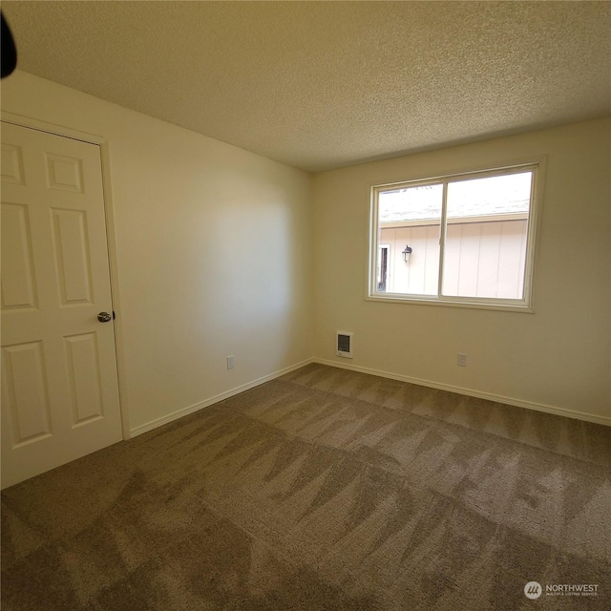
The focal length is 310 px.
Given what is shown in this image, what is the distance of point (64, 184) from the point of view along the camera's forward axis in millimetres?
2025

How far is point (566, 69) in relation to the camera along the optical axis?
5.98ft

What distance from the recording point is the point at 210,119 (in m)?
2.47

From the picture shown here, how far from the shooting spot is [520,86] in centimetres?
201

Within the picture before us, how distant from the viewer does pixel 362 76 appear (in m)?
1.91

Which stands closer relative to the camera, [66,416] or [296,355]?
[66,416]

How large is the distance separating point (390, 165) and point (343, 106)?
1.41 m

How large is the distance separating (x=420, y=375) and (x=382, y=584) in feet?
8.00

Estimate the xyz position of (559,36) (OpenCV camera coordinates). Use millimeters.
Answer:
(1279, -1351, 1570)

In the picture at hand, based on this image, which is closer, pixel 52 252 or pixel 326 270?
pixel 52 252

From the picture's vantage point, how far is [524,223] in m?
2.92

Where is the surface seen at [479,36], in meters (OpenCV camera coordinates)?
(0.88, -1.36, 1.58)

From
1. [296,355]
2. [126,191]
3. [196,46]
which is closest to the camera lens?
[196,46]

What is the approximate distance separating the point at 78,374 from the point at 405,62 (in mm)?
2876

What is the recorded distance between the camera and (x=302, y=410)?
290 centimetres

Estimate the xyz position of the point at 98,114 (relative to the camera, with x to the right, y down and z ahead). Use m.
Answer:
(-1.42, -1.31, 2.14)

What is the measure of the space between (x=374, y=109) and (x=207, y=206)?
63.2 inches

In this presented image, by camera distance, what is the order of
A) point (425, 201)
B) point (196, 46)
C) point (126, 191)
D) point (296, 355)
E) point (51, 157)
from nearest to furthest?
point (196, 46)
point (51, 157)
point (126, 191)
point (425, 201)
point (296, 355)

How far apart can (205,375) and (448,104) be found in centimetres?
298

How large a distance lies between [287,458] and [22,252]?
2130 mm

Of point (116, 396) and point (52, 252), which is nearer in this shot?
point (52, 252)

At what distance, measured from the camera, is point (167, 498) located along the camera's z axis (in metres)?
1.81

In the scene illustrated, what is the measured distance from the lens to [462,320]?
3.22 m
